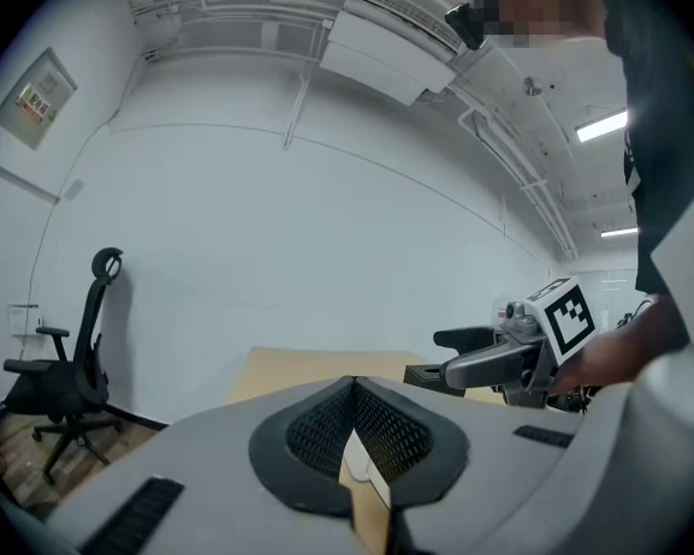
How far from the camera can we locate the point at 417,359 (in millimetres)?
976

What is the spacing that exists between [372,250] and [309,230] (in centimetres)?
42.6

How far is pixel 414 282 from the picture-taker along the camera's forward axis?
1.293 meters

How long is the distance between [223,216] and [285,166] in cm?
50.0

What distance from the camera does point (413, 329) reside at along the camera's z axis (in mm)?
1266

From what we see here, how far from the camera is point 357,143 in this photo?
122.7cm

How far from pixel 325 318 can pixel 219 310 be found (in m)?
0.609

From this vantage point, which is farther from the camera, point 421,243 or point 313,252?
point 421,243

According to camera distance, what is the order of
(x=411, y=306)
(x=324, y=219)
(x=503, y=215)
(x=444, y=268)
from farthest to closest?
(x=503, y=215), (x=444, y=268), (x=411, y=306), (x=324, y=219)

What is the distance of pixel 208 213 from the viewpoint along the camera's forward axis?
885mm

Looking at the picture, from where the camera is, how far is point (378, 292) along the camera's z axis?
119.1 centimetres

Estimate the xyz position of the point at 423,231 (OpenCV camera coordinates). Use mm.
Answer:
(611, -375, 1361)

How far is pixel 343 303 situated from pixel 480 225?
171.3 centimetres

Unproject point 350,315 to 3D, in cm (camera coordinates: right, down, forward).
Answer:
(2.2, 23.8, 111.6)

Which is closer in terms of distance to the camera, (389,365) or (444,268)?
(389,365)

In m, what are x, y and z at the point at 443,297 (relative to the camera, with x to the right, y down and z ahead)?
(0.799, 0.160, 1.388)

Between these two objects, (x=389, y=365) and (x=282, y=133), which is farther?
(x=282, y=133)

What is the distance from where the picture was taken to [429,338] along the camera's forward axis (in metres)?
1.317

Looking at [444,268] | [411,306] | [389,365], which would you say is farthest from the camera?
[444,268]

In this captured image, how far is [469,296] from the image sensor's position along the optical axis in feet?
4.953

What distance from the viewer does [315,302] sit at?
1054 millimetres

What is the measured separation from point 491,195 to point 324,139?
2.064m

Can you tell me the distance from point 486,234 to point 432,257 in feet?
3.127
